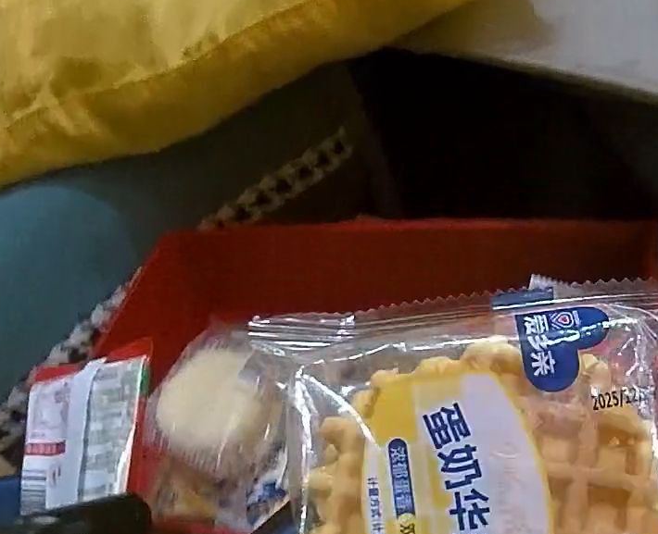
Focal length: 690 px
### Which is nearest the camera out of pixel (329, 55) and pixel (534, 204)?
a) pixel (534, 204)
b) pixel (329, 55)
b

### Which of pixel (234, 54) and pixel (107, 121) is the camera farther from?
a) pixel (107, 121)
b) pixel (234, 54)
a

### Which is the more faraway one, pixel (602, 108) or pixel (474, 22)?
a) pixel (602, 108)
b) pixel (474, 22)
b

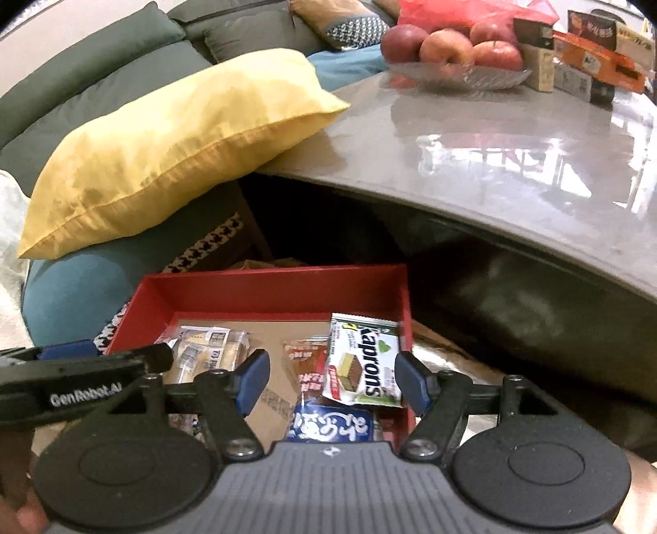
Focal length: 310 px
### Which is nearest the camera out of pixel (227, 235) and pixel (481, 122)?
a) pixel (227, 235)
b) pixel (481, 122)
b

### Which of pixel (138, 304) and pixel (390, 362) is the camera farther from?
a) pixel (138, 304)
b) pixel (390, 362)
a

### Which is the more faraway one, pixel (562, 293) or pixel (483, 381)?
a) pixel (483, 381)
b) pixel (562, 293)
a

